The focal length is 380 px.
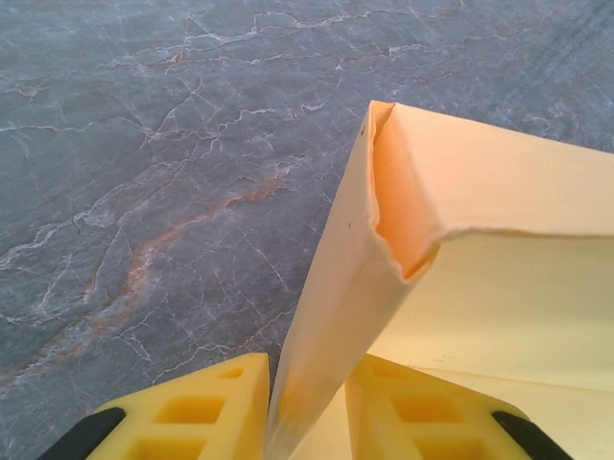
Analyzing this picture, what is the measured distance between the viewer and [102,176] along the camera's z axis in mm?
153

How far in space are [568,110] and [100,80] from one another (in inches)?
12.72

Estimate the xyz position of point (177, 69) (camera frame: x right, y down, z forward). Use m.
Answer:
(-0.064, -0.083, 0.192)

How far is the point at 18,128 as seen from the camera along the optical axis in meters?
0.152

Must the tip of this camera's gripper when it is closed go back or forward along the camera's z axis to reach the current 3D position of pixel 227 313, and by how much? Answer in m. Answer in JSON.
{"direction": "forward", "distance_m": 0.048}

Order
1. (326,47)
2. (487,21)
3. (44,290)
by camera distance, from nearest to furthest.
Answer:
(44,290) → (326,47) → (487,21)

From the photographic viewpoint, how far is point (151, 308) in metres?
0.135

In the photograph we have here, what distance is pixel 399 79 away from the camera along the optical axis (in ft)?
0.805

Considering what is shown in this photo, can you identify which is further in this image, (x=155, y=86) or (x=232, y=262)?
(x=155, y=86)

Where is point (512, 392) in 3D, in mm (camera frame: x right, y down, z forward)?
(90, 69, 160)

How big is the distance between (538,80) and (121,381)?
1.144ft

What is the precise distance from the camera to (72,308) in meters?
0.127

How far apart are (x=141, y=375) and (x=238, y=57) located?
170 mm

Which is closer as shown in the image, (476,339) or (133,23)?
(476,339)

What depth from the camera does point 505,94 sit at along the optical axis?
0.274 metres

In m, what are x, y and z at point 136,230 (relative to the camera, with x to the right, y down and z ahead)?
(-0.065, 0.000, 0.147)

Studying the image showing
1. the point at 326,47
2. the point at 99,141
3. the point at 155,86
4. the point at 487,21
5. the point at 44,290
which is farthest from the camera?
the point at 487,21

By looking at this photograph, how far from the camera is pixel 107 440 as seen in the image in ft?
0.186

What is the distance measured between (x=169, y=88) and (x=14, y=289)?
0.112 metres

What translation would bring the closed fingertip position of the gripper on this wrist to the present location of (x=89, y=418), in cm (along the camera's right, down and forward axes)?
(-3.7, -0.3, -3.1)

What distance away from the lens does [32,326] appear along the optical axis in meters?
0.122

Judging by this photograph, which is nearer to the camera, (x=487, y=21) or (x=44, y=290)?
(x=44, y=290)

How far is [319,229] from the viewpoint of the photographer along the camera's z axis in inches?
6.75

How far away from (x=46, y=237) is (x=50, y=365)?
0.151 feet

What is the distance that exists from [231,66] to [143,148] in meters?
0.074

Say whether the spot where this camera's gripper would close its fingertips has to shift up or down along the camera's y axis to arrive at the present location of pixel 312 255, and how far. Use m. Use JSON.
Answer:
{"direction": "up", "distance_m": 0.024}

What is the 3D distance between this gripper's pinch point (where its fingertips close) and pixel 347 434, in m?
0.058
